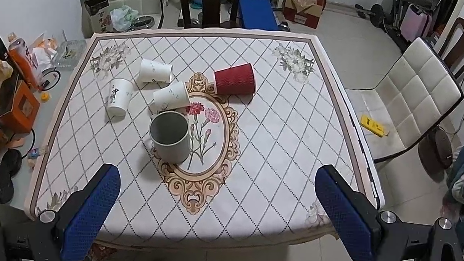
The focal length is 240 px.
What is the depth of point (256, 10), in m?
1.884
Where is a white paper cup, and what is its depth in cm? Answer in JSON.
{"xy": [122, 88], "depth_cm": 58.4}
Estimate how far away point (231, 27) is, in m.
1.499
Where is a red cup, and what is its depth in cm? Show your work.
Position in the image: (236, 79)
Edges: (214, 83), (254, 78)
Size in pixels = √((254 − 214)² + (83 − 78)²) = 40 px
True size ≈ 10.3 cm
Depth = focal length × true size ÷ size in pixels = 240 × 10.3 ÷ 40 = 61.8 cm
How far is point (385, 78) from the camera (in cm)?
100.1
